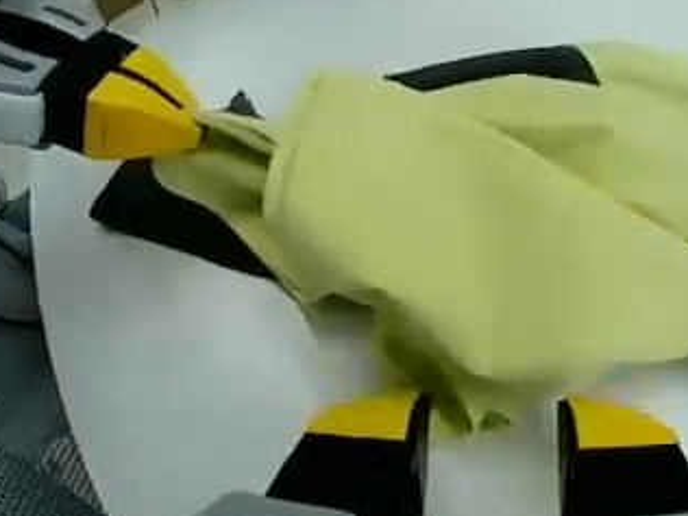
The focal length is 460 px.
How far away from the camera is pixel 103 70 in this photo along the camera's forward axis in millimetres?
155

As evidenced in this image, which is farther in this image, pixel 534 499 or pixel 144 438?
pixel 144 438

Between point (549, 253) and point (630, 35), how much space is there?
0.206 metres

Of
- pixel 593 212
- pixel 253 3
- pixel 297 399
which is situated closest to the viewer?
pixel 593 212

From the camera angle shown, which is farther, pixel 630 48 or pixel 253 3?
pixel 253 3

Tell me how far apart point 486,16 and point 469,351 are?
0.241 metres

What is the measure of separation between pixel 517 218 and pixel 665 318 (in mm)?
49

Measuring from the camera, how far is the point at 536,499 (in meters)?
0.113

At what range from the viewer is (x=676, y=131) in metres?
0.143

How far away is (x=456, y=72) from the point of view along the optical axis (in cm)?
18.9

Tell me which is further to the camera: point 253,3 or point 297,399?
point 253,3

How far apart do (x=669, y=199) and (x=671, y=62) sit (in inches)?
3.43

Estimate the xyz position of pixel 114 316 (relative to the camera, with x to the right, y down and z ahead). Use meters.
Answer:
(-0.112, 0.031, 0.201)

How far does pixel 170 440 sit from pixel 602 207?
16.9 cm

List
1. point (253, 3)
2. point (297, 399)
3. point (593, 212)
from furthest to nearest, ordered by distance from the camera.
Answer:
point (253, 3)
point (297, 399)
point (593, 212)

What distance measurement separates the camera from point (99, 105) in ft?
0.459

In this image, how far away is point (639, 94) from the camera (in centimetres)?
15.8

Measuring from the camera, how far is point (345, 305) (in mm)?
169

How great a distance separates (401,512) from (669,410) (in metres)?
0.097

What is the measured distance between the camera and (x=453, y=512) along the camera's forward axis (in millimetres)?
119

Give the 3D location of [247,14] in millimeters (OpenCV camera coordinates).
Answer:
(-96, -201, 353)

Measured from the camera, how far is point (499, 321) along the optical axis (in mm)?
109

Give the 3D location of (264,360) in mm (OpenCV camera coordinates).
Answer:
(-31, 38, 167)
